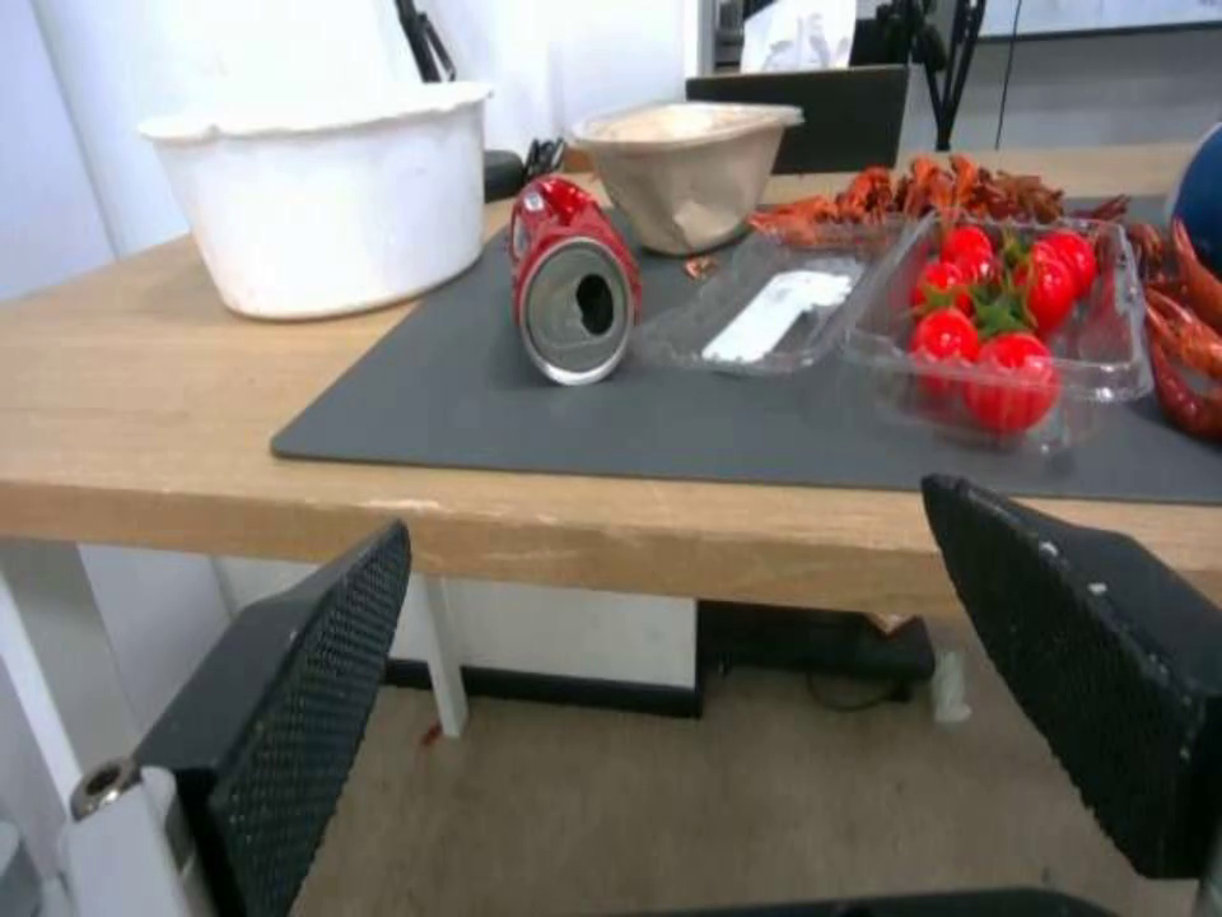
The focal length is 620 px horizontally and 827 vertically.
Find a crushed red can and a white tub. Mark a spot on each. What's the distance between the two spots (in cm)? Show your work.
Crushed red can: pixel (574, 269), depth ≈ 28.1 cm
White tub: pixel (337, 208), depth ≈ 37.0 cm
Gap across the image ≈ 15.5 cm
Depth gap = 37.0 − 28.1 = 8.9 cm
Total distance = √(gap across the image² + depth gap²) = √(15.5² + 8.9²) = 17.9 cm
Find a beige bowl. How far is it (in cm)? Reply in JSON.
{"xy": [685, 167], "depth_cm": 40.4}
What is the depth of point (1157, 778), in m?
0.069
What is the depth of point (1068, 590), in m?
0.080
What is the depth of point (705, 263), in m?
0.432
